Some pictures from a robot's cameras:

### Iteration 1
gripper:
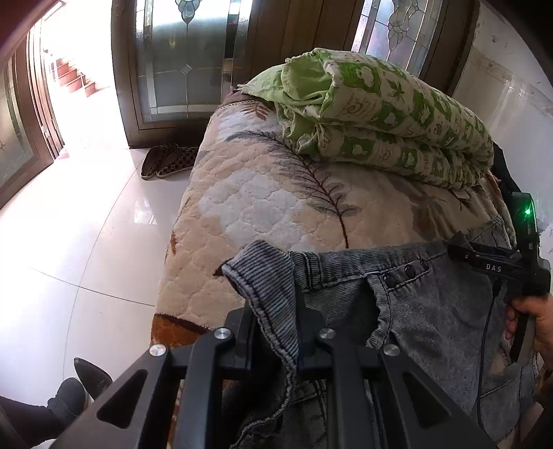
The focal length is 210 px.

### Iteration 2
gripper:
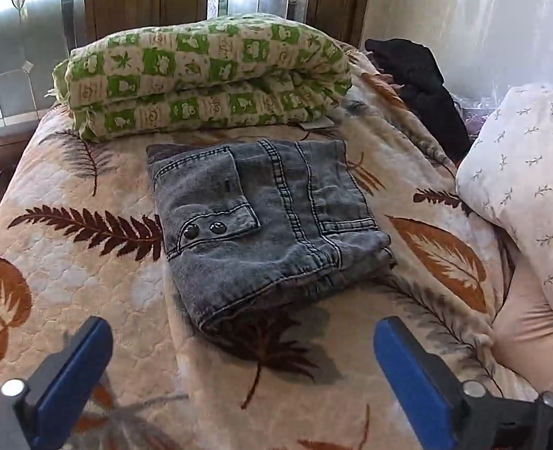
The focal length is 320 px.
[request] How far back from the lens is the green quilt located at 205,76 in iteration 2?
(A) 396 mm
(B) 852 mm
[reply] A
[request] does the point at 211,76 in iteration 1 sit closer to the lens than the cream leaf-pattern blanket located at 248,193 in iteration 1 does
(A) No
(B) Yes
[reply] A
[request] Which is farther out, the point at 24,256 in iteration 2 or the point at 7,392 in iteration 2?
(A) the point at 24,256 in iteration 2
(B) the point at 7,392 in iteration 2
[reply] A
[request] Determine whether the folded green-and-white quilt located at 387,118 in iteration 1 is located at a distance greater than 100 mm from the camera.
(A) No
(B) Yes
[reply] B
